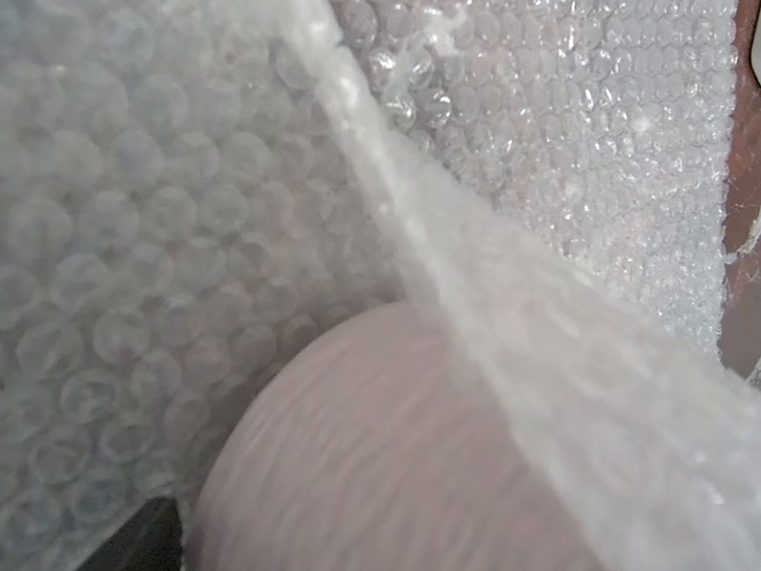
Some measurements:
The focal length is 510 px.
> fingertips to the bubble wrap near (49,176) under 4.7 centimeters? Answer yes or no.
no
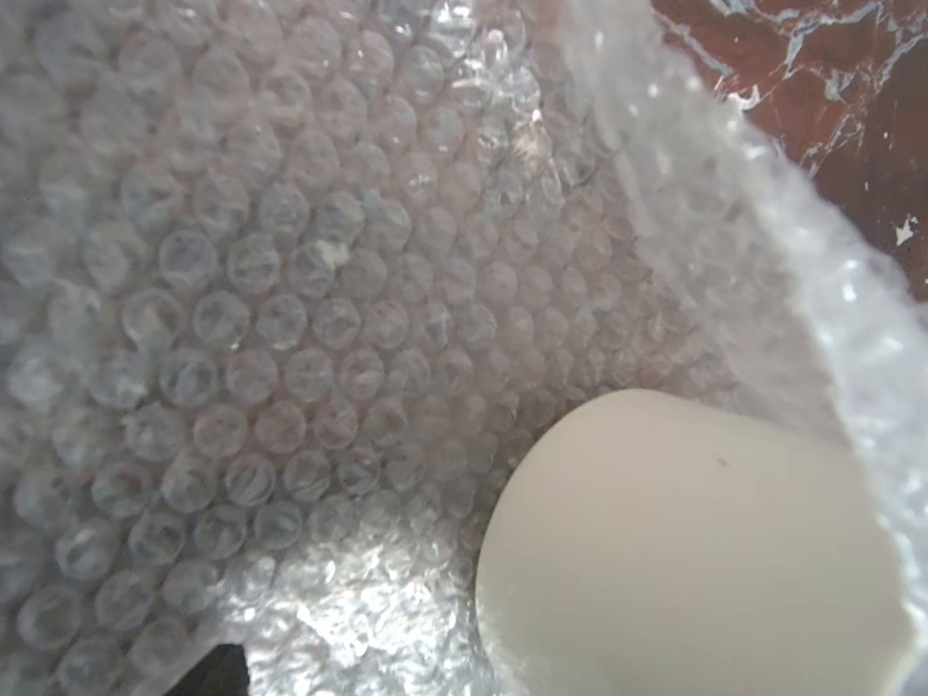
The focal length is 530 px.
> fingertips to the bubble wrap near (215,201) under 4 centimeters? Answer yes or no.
no
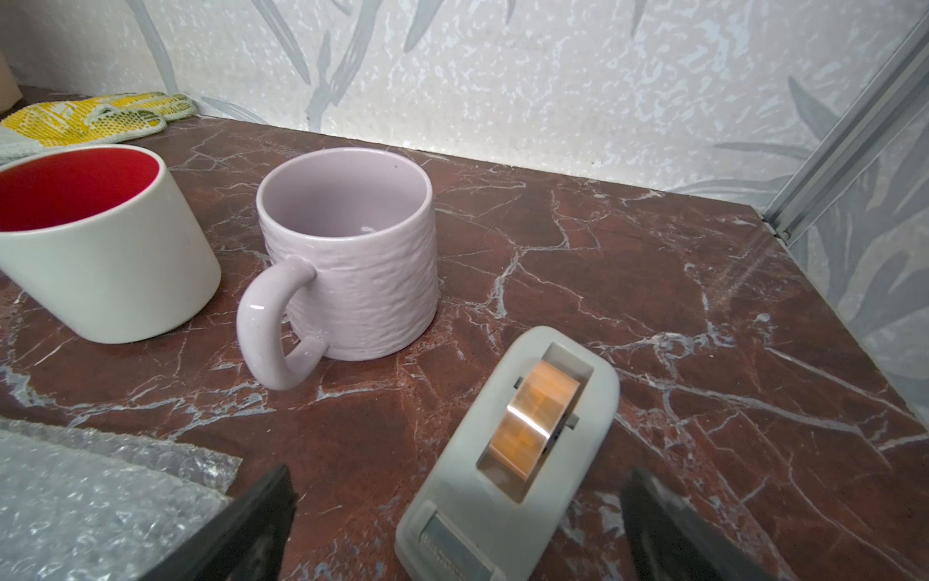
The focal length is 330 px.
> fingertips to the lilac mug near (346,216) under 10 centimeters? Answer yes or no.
no
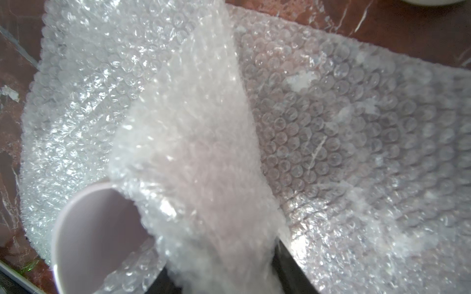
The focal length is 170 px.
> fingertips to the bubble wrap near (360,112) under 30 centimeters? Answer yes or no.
yes
